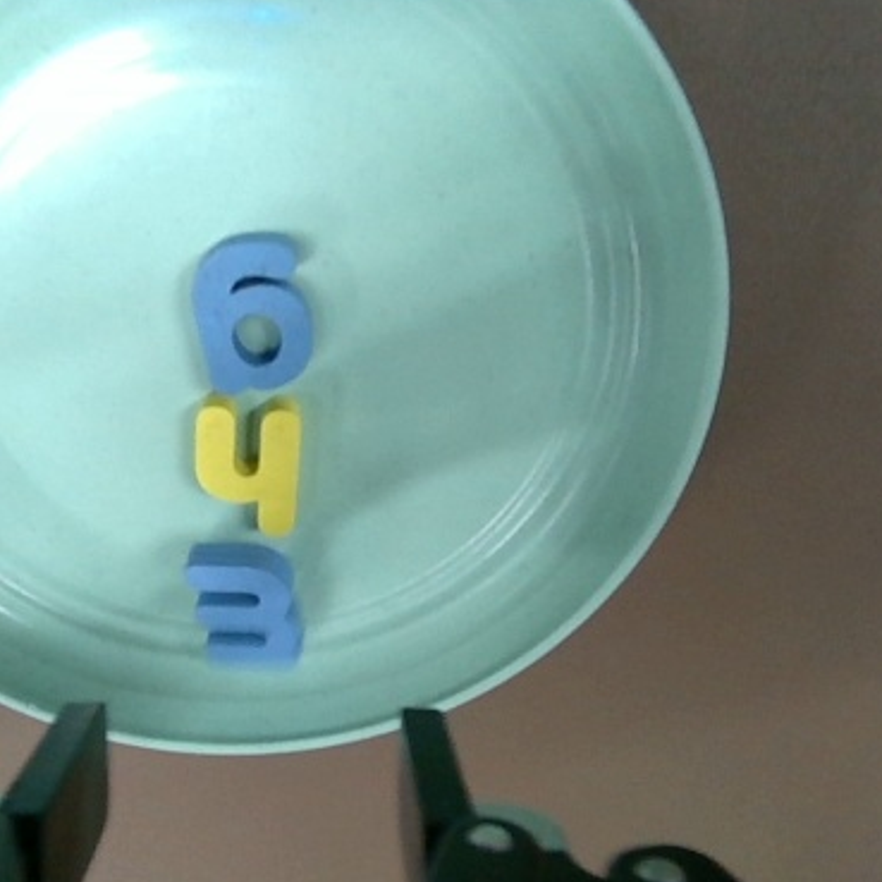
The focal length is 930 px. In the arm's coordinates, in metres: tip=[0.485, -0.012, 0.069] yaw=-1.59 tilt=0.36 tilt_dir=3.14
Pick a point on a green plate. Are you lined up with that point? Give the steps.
Green plate: pixel (60, 70)
Spot straight below the gripper: (264, 574)
Gap right in the picture: about -0.034 m
Gap up in the picture: about 0.114 m
Picture right, in the arm's axes = (cos(yaw), sin(yaw)) = (cos(-1.59), sin(-1.59)) = (-0.019, -1.000)
Picture up, in the arm's axes = (-sin(yaw), cos(yaw)) = (1.000, -0.019)
Move = gap right * picture right + gap up * picture up = -0.034 * (-0.019, -1.000) + 0.114 * (1.000, -0.019) = (0.115, 0.032) m
New position = tip + move = (0.485, -0.012) + (0.115, 0.032) = (0.600, 0.020) m
Distance to move = sqrt(0.115^2 + 0.032^2) = 0.119 m
Lined up (within 0.02 m)? 0.119 >= 0.02, so no
